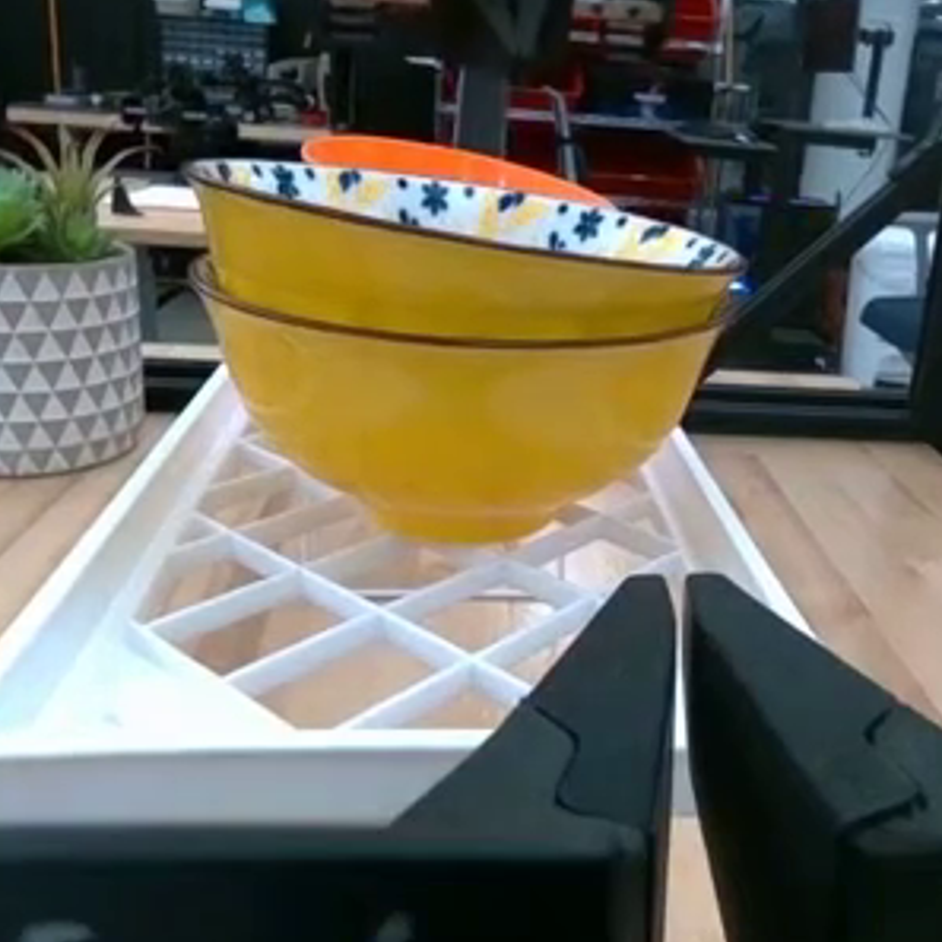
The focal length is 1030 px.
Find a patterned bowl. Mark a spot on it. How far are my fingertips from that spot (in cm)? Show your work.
Where the fingertips would meet: pixel (683, 630), depth ~ 11.0 cm
Patterned bowl: pixel (385, 252), depth ~ 17.8 cm
Ahead = object depth - fingertip depth = 17.8 - 11.0 = 6.8 cm
Right of the fingertips ~ -4.5 cm
Down from the fingertips ~ -5.3 cm
Distance = sqrt(ahead**2 + right**2 + down**2) = sqrt(6.8**2 + (-4.5)**2 + (-5.3)**2) = 9.7 cm
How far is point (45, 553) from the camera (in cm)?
52.0
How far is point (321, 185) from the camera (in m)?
0.264
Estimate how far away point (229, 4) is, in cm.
490.0
